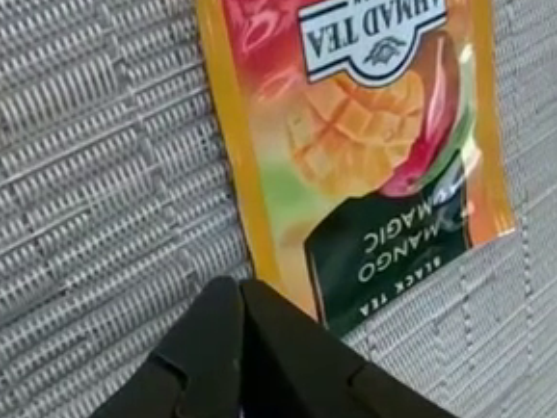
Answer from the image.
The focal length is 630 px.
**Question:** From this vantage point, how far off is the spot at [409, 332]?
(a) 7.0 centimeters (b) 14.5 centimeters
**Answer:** b

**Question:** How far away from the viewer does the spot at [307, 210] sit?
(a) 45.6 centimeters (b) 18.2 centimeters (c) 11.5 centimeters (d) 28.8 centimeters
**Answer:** c

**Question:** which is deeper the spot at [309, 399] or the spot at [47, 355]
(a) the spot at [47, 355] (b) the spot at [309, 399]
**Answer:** a

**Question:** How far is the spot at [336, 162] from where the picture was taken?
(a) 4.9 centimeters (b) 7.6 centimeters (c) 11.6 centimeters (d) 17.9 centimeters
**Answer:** c

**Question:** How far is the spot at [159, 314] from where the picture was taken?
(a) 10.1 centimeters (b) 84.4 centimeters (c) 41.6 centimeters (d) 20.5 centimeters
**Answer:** a

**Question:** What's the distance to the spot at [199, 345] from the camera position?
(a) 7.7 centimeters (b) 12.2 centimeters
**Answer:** a

